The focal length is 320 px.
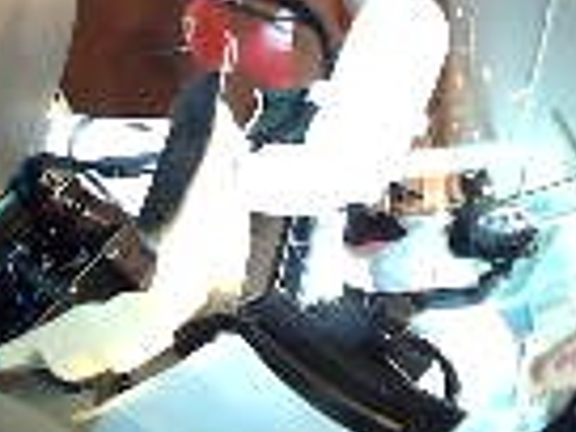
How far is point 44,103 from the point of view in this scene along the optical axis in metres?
0.466

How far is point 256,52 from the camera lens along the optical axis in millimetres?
1515

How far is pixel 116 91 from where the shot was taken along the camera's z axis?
57.28 inches

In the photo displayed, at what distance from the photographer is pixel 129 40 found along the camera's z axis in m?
1.428

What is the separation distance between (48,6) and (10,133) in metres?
0.227

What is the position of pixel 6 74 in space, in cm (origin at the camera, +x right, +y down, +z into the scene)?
(-43.1, -13.1, 38.5)

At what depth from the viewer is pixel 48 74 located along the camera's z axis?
0.453m

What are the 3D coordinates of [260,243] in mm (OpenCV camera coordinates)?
(-244, 262, 3368)

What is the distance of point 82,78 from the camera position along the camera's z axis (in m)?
1.254

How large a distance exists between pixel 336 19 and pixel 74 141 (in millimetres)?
7692

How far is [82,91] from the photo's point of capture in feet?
4.186

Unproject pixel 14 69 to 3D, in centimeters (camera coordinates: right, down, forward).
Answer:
(-42.7, -14.5, 39.6)

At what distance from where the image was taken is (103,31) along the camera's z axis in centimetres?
126.3

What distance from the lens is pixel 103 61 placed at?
132.7 centimetres
